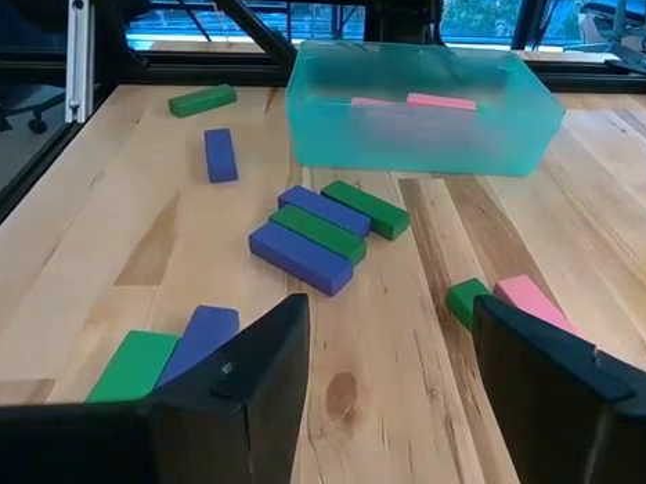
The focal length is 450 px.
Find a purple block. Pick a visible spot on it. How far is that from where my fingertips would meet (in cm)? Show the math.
Where the fingertips would meet: at (403, 312), depth ≈ 10.9 cm
Purple block: at (310, 262), depth ≈ 30.6 cm
Forward = object depth − fingertip depth = 30.6 − 10.9 = 19.7 cm
Right of the fingertips ≈ -4.4 cm
Down from the fingertips ≈ 0.0 cm
Distance = √(forward² + right² + down²) = √(19.7² + (-4.4)² + 0.0²) = 20.2 cm
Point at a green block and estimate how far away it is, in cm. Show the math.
Location: (389, 219)
Edge pixels: (324, 189), (404, 229)
Span in the image = √((404 − 324)² + (229 − 189)²) = 89 px
Real span ≈ 7.6 cm
Distance from the camera = focal length × real span / span in the image = 450 × 7.6 / 89 = 38.4 cm
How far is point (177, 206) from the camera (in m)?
0.369
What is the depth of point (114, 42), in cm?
52.8
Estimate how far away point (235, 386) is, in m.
0.063
